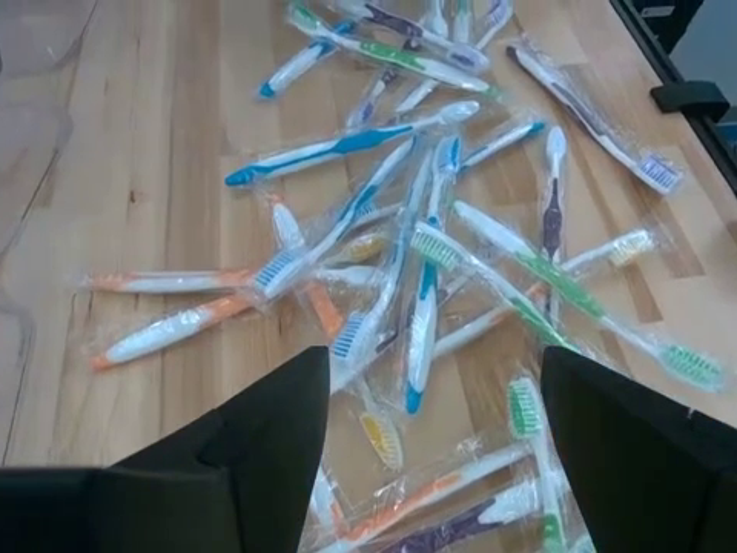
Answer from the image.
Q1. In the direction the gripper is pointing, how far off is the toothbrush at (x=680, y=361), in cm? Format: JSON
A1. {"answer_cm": 12.9}

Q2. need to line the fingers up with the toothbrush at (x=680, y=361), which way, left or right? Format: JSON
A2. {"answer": "right"}

